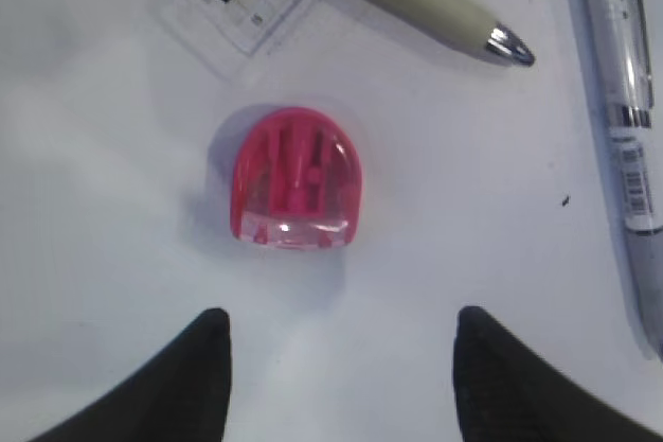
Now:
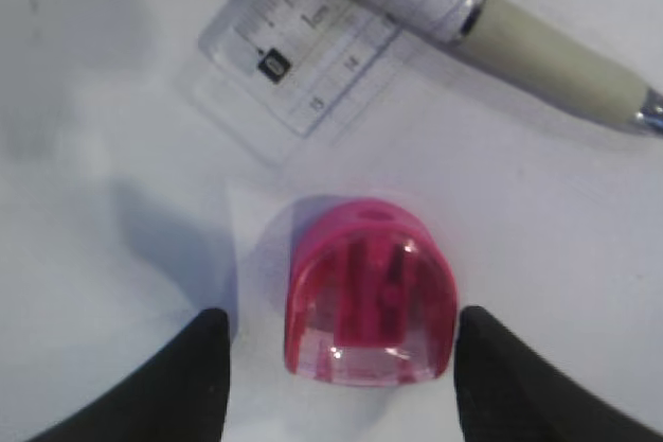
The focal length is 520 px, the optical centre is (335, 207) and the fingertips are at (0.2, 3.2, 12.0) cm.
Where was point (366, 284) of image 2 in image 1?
[293, 165]
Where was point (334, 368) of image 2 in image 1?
[269, 234]
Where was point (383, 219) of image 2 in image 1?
[307, 111]
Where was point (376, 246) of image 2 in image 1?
[300, 132]
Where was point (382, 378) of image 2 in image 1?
[307, 243]
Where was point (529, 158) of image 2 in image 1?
[418, 79]
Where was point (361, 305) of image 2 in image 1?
[289, 183]
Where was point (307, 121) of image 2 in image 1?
[251, 41]
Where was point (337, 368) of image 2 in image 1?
[272, 234]
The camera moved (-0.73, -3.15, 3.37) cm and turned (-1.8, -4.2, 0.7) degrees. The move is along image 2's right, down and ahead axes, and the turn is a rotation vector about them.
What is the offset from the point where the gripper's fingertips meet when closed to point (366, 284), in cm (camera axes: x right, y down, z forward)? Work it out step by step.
Match in image 1: (293, 165)
Lens distortion: small
With the camera's turn undone = (293, 165) rotated by (1.8, 4.2, -0.7) degrees = (331, 149)
Disparity in y = 149 - 284 = -135 px
Pixels from centre = 149 - 207 = -58 px
Depth = (focal length × move down - pixels from centre × move ahead) / disparity = (520 × (-3.15) - (-58) × 3.37) / (-135) = (-1638 - (-195.46)) / (-135) = -1442.54 / (-135) = 10.7 cm
Right of the camera = (x - centre x) × depth / focal length = (366 - 335) × 10.7 / 520 = 0.6 cm
Down from the camera = (y - centre y) × depth / focal length = (284 - 207) × 10.7 / 520 = 1.6 cm
From the fingertips = (right, down, depth) - fingertips = (0.6, 1.6, 10.7) - (0.2, 3.2, 12.0) = (0.4, -1.6, -1.3) cm
Between the fingers? no
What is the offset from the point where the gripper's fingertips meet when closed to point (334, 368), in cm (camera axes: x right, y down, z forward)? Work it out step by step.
Match in image 1: (269, 234)
Lens distortion: small
With the camera's turn undone = (269, 234) rotated by (1.8, 4.2, -0.7) degrees = (308, 218)
Disparity in y = 218 - 368 = -150 px
Pixels from centre = 218 - 207 = 11 px
Depth = (focal length × move down - pixels from centre × move ahead) / disparity = (520 × (-3.15) - 11 × 3.37) / (-150) = (-1638 - 37.07) / (-150) = -1675.07 / (-150) = 11.2 cm
Right of the camera = (x - centre x) × depth / focal length = (334 - 335) × 11.2 / 520 = 0.0 cm
Down from the camera = (y - centre y) × depth / focal length = (368 - 207) × 11.2 / 520 = 3.5 cm
From the fingertips = (right, down, depth) - fingertips = (0.0, 3.5, 11.2) - (0.2, 3.2, 12.0) = (-0.2, 0.3, -0.8) cm
Between the fingers? yes
